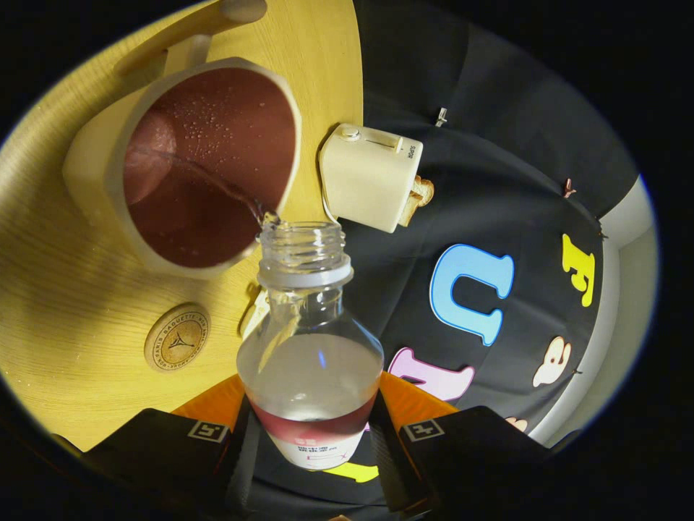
Of point column 444, row 278 and the bottle seen at column 309, row 348, the more distant from the viewpoint is point column 444, row 278.
Of point column 440, row 136 and point column 389, row 160, the more remote from the camera is point column 440, row 136.
The depth of point column 158, row 281 is 14.7 cm.
